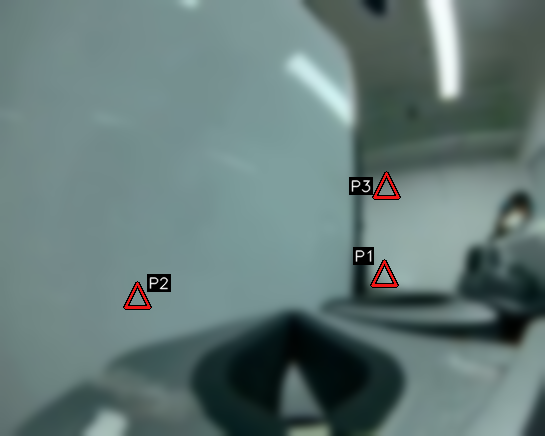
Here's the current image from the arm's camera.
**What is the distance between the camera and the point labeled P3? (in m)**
2.75

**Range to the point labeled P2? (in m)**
0.10

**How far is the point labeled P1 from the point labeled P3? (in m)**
1.56

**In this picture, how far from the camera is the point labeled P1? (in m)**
2.51

